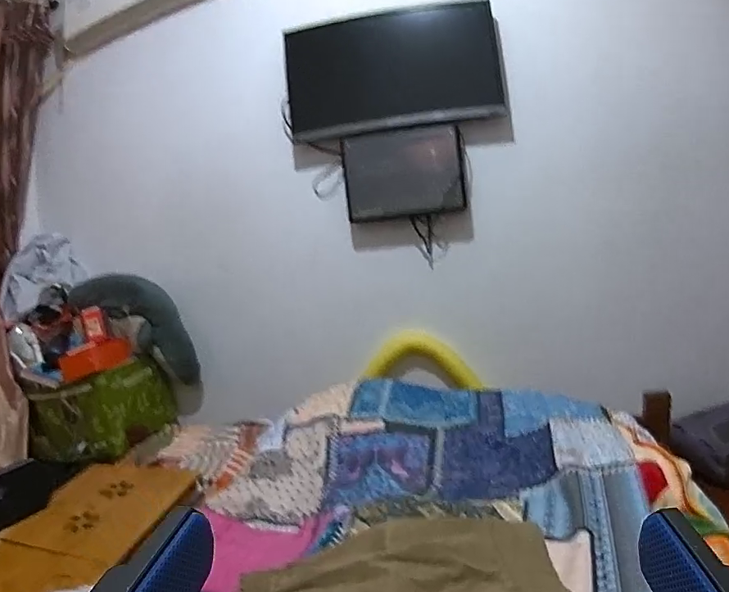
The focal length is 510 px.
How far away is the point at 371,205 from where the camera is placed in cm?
166.7

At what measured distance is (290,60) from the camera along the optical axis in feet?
5.465

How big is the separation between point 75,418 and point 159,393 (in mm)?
370

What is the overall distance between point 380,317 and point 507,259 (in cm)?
48.4

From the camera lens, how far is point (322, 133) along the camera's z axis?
167.4 cm

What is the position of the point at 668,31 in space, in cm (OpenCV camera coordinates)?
(104.6, -102.3, 141.8)

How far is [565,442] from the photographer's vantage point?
699 mm

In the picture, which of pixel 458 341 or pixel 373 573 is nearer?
pixel 373 573

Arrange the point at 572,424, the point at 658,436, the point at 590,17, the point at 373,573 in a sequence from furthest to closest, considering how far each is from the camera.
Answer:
1. the point at 590,17
2. the point at 658,436
3. the point at 572,424
4. the point at 373,573

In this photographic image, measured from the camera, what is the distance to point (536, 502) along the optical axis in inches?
23.88

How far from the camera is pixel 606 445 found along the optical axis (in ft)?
2.202

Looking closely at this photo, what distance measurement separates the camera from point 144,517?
0.814 metres

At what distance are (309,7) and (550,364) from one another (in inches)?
62.88

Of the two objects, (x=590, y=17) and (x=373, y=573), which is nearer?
(x=373, y=573)

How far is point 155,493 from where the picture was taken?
90.9 centimetres

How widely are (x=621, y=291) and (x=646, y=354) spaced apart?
251 millimetres

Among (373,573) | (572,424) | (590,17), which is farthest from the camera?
(590,17)

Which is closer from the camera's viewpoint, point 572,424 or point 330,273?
point 572,424

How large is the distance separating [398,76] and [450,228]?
553 millimetres

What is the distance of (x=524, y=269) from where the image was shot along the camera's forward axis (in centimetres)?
165.4

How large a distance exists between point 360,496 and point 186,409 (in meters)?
1.438

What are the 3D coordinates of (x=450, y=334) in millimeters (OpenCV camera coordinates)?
(299, 132, 1735)

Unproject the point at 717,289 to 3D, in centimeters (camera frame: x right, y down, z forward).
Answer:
(125.7, -6.9, 150.6)
